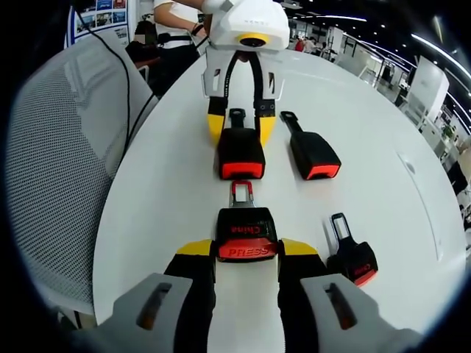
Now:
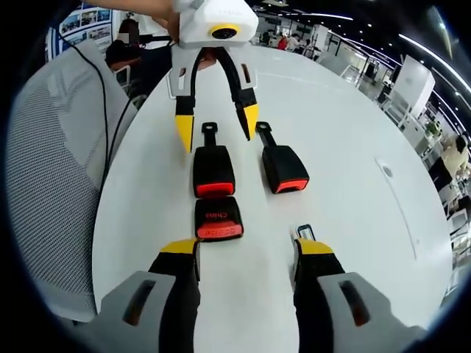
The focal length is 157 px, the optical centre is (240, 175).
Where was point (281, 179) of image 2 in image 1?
[313, 163]
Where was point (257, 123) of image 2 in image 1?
[283, 112]
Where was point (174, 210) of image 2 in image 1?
[195, 194]
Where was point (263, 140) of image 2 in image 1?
[290, 128]
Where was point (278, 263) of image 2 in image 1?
hidden
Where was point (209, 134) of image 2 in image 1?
[236, 118]
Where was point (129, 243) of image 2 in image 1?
[142, 228]
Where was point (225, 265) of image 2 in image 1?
hidden
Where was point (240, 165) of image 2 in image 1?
[268, 151]
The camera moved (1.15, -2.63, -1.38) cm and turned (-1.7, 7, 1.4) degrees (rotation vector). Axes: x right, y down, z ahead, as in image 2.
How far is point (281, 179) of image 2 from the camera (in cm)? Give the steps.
In image 1: (313, 163)
Lens distortion: too large to triangulate
Depth ~ 18.9 cm
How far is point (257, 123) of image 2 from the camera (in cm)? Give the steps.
In image 1: (283, 112)
Lens distortion: too large to triangulate
Depth ~ 28.4 cm
